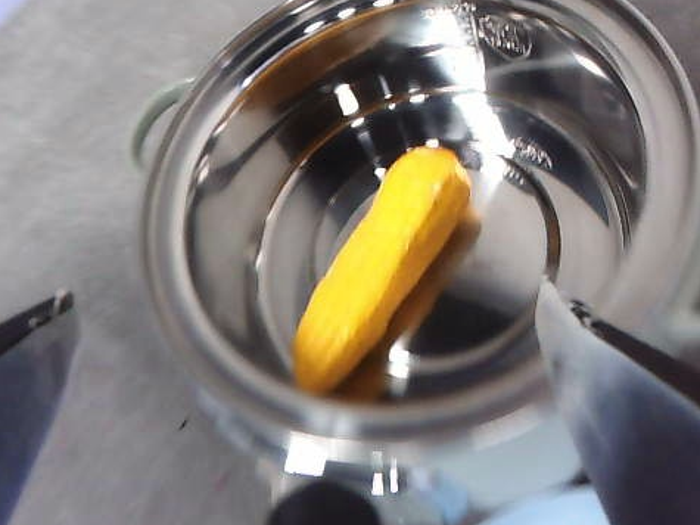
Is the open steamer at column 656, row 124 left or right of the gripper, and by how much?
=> right 0.129 m
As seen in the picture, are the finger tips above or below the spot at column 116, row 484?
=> above
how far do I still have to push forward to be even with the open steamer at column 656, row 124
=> 0.126 m
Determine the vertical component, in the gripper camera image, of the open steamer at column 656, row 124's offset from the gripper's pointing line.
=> up 0.002 m
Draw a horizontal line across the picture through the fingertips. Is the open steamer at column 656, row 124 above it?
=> yes
